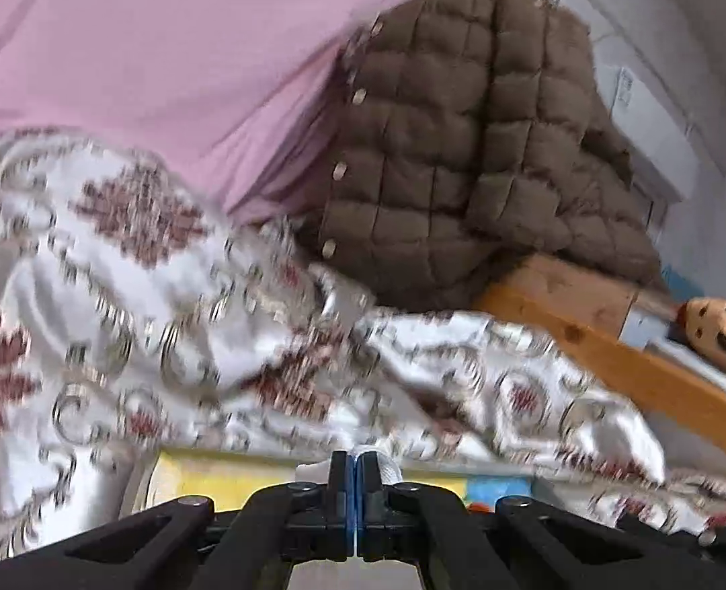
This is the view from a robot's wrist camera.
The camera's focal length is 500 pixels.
[request] So how far away from us is the brown quilted jacket near (484, 150) in this picture?
[reply] 76.5 cm
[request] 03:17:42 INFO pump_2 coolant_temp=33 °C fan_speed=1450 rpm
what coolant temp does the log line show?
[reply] the coolant temp is 33 °C.
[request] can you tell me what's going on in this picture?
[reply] a black gripper points toward a rumpled, shiny patterned fabric, with a puffy brown garment and a pink cloth behind it.
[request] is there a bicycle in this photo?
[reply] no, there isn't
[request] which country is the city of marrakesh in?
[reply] morocco
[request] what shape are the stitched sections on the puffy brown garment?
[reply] they're roughly rectangular.
